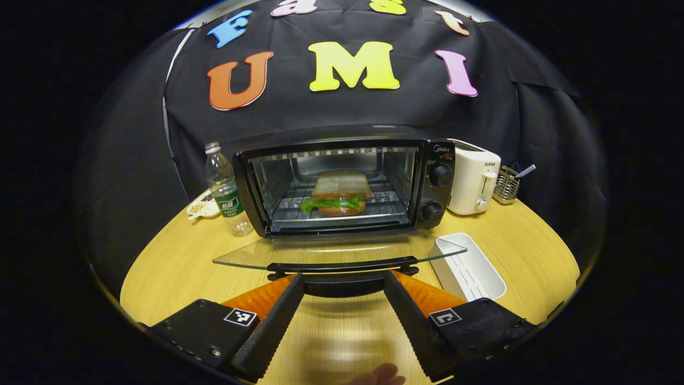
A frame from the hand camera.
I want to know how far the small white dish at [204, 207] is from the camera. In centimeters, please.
Approx. 43.2 cm.

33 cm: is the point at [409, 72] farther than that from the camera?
Yep.

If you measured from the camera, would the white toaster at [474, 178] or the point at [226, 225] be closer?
The white toaster at [474, 178].

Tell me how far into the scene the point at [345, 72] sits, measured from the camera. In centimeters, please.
Approx. 54.6 cm.

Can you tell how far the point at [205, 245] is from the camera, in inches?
Approx. 12.5 in.

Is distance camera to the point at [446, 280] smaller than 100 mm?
Nope.

